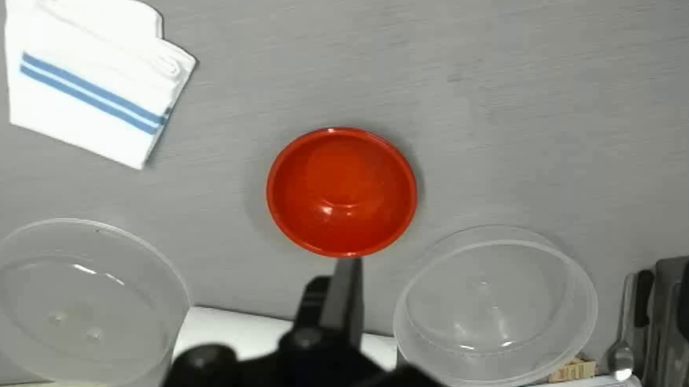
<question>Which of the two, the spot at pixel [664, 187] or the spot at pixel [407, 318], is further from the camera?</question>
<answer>spot at pixel [407, 318]</answer>
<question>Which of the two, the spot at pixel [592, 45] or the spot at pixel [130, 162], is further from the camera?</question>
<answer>spot at pixel [130, 162]</answer>
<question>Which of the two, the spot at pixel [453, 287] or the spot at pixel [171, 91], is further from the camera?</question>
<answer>spot at pixel [453, 287]</answer>
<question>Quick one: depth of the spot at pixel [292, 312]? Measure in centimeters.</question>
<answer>80.3</answer>
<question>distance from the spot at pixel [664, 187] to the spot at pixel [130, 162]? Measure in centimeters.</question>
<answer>62.3</answer>
